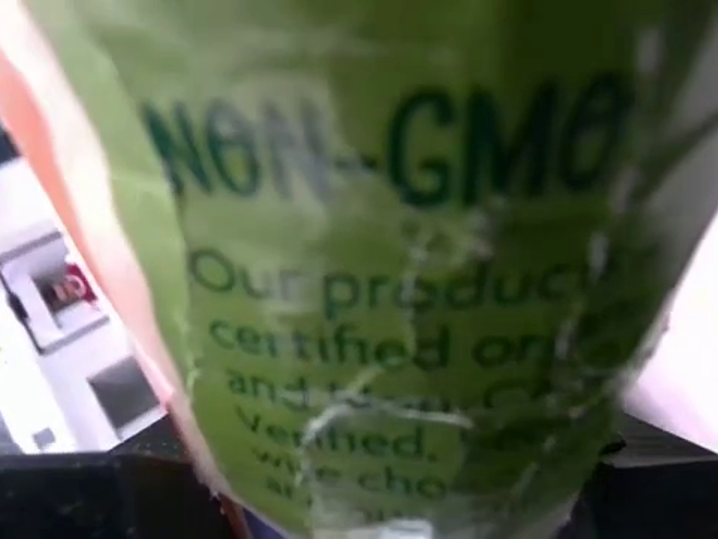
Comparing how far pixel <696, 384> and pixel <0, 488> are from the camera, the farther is pixel <696, 384>.
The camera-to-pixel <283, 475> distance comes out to 5.9 centimeters.
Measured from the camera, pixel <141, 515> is 3.6 centimeters away.
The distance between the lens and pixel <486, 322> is 5.0 centimeters.
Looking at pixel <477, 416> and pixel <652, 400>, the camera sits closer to pixel <477, 416>.
